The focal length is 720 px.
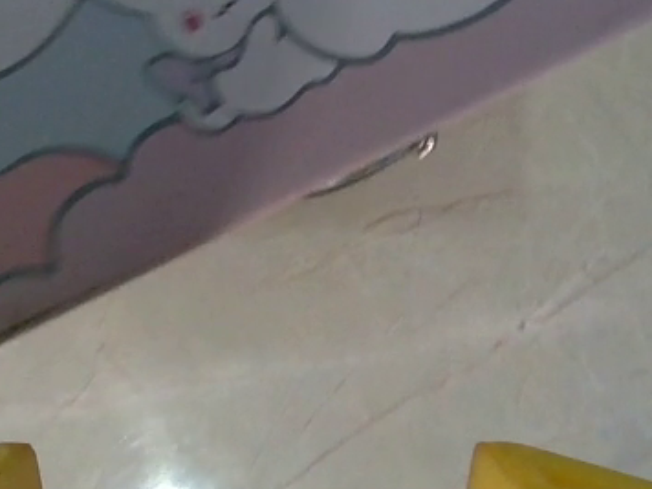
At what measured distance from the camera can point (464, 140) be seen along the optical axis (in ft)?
0.525

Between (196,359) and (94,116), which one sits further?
(196,359)

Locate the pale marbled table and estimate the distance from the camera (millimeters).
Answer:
(554, 319), 171 millimeters

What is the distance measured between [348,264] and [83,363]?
2.46 inches

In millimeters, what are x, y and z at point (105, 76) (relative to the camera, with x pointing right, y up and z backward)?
(-24, 18, -75)

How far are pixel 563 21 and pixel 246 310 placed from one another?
97mm

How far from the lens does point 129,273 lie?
0.079 metres

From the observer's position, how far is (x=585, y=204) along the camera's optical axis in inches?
6.59

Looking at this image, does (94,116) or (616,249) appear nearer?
(94,116)

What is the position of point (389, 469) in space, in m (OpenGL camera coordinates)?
(0.014, -0.052, -0.171)

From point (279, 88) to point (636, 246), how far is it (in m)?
0.121

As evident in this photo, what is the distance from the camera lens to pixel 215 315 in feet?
0.517

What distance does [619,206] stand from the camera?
169 millimetres

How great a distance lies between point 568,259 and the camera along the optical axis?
0.169 meters

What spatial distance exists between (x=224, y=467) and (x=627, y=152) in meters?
0.115

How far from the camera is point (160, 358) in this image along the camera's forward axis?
15.7cm

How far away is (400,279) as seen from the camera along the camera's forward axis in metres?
0.163
